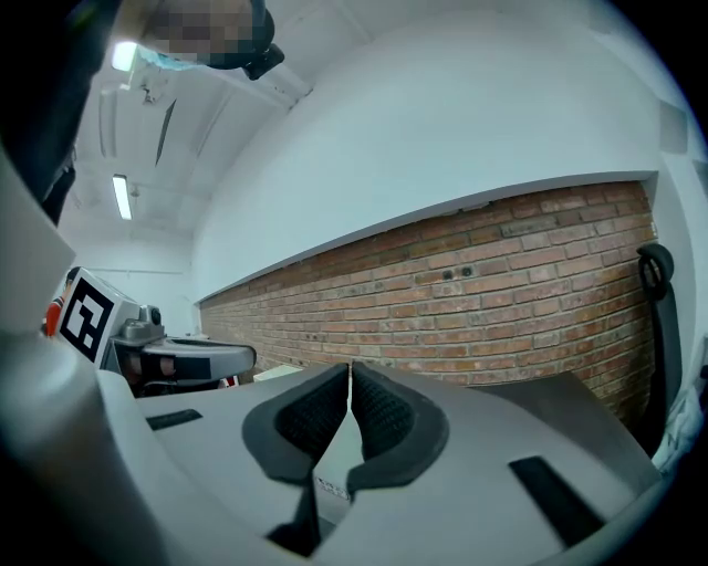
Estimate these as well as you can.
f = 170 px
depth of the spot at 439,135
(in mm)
The camera is separated from the spot at 439,135 by 459 millimetres.

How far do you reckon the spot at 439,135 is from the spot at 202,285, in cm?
A string stretched from the spot at 439,135 to the spot at 202,285 would measure 317.3 centimetres.

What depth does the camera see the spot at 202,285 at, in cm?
The spot at 202,285 appears at a camera distance of 206.9 centimetres.

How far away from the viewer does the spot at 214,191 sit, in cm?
Measured from the camera, the spot at 214,191 is 214.7 centimetres away.

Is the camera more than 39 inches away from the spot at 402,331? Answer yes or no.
No.

